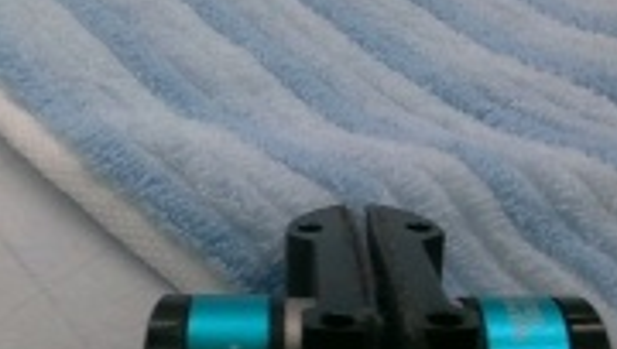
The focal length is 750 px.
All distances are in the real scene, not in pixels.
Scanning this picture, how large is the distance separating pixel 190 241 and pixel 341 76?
4.7 centimetres

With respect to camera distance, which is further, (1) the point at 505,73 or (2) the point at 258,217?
(1) the point at 505,73

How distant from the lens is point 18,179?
12.1cm

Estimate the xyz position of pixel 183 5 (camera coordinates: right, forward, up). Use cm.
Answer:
(-2.5, 15.1, 3.4)

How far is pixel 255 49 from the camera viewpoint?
0.479 feet

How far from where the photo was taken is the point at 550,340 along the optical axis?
0.256ft

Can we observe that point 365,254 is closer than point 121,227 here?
Yes

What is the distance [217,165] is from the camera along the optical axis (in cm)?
12.6

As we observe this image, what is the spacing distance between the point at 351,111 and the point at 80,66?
50 mm

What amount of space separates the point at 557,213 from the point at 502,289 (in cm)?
3.0

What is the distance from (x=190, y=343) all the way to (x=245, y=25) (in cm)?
8.6

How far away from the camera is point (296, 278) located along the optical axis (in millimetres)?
92

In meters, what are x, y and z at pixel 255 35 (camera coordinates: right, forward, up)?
(-0.011, 0.148, 0.027)

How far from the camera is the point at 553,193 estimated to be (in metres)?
0.129

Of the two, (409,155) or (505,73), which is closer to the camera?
(409,155)

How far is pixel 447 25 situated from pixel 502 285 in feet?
0.233

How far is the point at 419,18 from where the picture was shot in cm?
15.8

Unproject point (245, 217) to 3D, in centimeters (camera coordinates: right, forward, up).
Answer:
(-1.0, 11.8, -0.7)

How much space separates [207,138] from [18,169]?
0.105ft

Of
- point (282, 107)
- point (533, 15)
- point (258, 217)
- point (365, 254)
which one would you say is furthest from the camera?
point (533, 15)

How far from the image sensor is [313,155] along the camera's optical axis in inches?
5.07

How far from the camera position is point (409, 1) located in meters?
0.161

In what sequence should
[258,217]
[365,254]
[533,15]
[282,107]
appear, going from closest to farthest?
[365,254] → [258,217] → [282,107] → [533,15]
